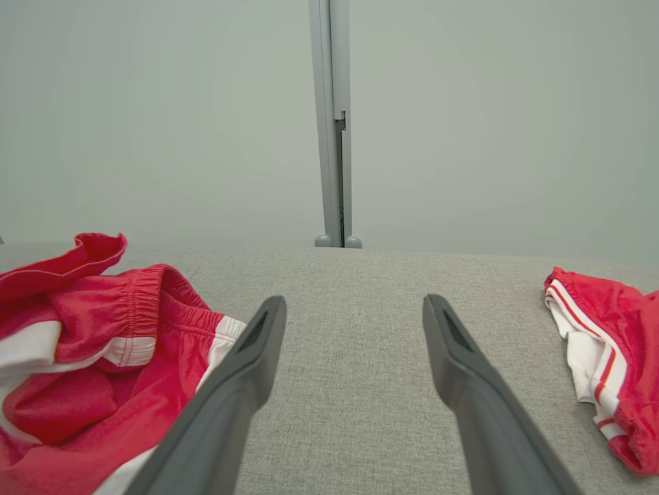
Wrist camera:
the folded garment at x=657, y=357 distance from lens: 8.3 in
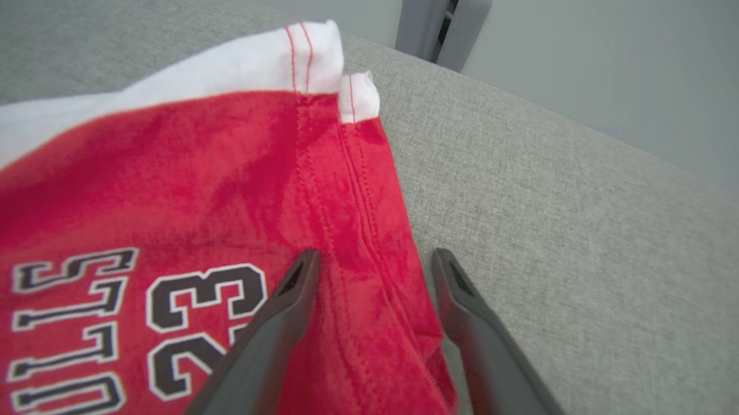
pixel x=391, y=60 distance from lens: 5.9 in
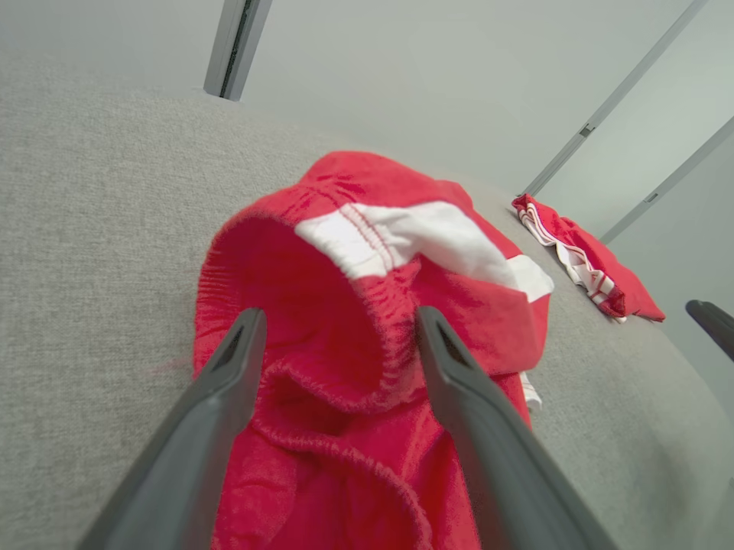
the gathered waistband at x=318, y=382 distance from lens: 4.5 in
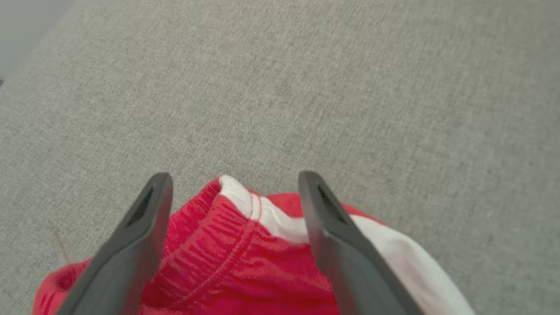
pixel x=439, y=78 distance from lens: 6.6 in
